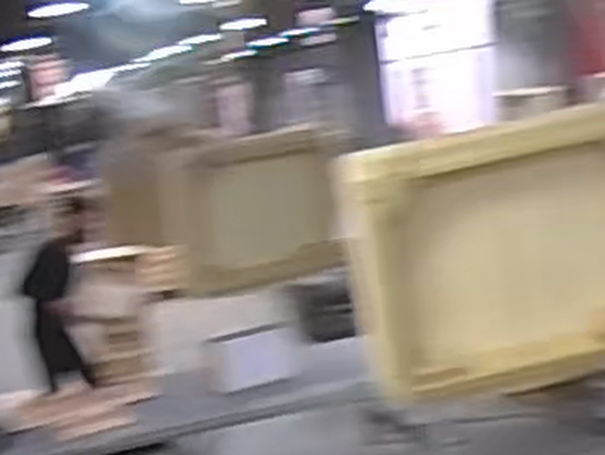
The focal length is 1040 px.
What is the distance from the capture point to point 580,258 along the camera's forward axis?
1.550 meters

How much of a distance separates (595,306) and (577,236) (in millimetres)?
111

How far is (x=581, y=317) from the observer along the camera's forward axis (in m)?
1.562

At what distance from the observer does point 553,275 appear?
1.553 m

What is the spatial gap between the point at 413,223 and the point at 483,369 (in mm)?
254

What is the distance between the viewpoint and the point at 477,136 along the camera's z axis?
1.497 m

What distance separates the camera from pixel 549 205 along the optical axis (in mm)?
1536

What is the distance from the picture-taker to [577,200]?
1533 mm

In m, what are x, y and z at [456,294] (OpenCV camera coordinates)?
(0.227, 0.099, 1.544)

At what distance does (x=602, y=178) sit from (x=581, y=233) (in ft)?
0.289

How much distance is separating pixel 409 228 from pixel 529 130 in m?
0.217

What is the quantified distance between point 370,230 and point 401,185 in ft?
0.258

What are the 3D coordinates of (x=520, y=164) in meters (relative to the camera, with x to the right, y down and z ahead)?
(0.314, -0.090, 1.516)

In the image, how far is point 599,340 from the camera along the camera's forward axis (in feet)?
5.154

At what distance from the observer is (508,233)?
153.7 centimetres

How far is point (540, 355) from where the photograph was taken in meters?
1.578

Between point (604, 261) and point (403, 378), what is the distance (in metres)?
0.340

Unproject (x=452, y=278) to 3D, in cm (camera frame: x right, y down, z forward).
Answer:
(22.0, 7.5, 154.3)
